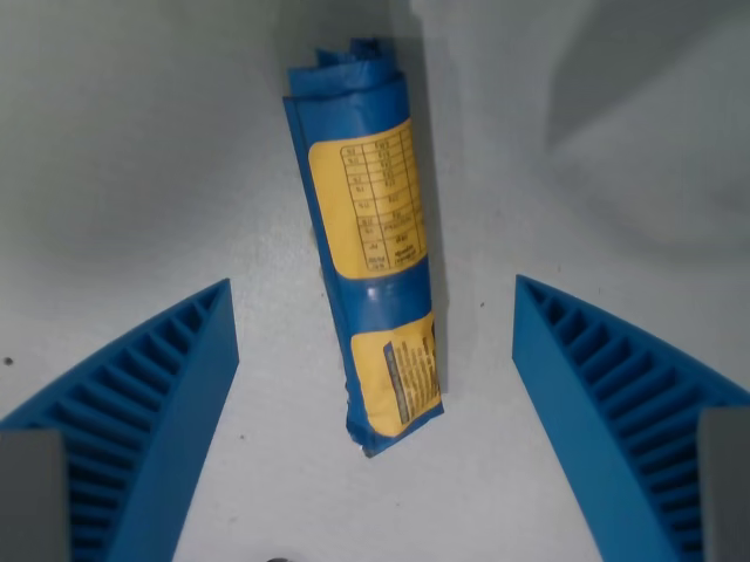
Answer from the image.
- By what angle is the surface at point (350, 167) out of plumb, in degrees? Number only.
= 73
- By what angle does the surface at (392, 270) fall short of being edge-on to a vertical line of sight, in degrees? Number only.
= 80
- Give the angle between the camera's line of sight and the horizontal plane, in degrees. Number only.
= 64
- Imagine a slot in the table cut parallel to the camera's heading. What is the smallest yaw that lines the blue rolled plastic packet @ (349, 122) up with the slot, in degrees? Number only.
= 7
